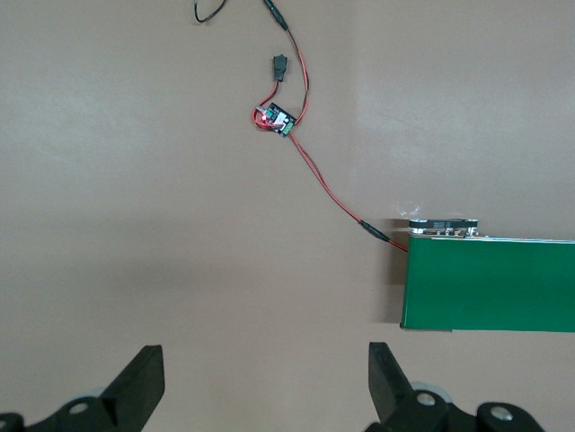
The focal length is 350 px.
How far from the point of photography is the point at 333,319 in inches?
24.63

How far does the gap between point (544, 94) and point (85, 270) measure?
2.728 feet

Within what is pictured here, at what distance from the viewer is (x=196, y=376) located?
63.7 cm

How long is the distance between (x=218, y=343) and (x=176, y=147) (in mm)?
352

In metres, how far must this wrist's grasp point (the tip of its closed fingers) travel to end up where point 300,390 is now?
0.545

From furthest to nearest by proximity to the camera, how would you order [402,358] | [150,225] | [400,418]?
[402,358] → [150,225] → [400,418]

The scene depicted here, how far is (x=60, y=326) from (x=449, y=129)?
0.758 meters

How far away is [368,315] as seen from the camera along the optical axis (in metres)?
0.626

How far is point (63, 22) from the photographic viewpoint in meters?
0.540

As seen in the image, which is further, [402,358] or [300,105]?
[402,358]

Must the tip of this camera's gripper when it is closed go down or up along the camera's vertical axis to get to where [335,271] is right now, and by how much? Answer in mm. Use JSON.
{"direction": "down", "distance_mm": 28}

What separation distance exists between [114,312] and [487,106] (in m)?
0.732

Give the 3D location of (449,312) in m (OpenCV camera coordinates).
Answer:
(0.254, 0.148, 0.552)

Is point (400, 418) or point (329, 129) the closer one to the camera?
point (400, 418)

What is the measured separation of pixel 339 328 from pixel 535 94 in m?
0.518

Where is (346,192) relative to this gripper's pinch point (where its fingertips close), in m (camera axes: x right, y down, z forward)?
(0.105, -0.109, 0.427)

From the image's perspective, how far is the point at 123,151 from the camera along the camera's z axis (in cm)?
57.3

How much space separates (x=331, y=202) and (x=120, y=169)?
1.174 feet

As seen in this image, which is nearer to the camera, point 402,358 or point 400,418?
point 400,418

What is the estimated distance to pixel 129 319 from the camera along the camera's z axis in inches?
24.29

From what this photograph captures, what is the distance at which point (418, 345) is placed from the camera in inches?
25.06

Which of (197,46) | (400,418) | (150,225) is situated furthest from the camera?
(150,225)

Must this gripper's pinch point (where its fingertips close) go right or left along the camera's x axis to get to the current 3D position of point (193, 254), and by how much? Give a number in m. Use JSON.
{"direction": "left", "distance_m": 0.157}

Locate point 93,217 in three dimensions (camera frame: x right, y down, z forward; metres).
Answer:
(-0.334, -0.004, 0.588)

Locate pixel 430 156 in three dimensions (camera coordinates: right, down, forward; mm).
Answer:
(237, -107, 584)

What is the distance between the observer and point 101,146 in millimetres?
571

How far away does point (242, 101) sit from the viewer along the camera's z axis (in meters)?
0.565
